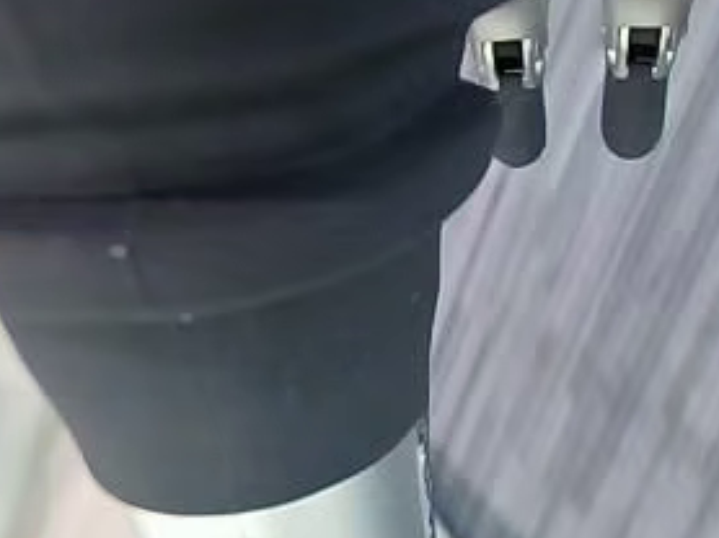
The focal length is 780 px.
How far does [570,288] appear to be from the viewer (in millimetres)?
768

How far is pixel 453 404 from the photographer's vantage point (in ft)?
2.89

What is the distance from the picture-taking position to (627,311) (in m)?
0.70

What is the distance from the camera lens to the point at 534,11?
14.0 cm

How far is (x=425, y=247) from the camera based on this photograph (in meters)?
0.07

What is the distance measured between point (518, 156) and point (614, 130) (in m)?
0.03

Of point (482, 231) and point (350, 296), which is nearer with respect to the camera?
point (350, 296)

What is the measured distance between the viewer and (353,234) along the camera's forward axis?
0.06 m

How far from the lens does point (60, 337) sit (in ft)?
0.20

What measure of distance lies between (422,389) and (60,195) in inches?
1.30

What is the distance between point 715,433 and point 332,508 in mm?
626

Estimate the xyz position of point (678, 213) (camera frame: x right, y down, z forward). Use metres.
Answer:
(0.289, -0.052, 0.673)

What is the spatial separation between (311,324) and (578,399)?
718mm

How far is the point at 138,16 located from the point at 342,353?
0.088ft

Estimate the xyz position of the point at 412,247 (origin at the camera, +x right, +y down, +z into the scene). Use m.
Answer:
(0.004, -0.002, 0.063)

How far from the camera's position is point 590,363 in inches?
28.68

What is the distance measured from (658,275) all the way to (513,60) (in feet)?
1.92

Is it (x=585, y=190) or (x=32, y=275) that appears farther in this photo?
(x=585, y=190)

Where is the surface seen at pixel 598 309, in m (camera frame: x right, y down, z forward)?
(0.231, 0.038, 0.731)

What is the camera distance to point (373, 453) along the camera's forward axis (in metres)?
0.07
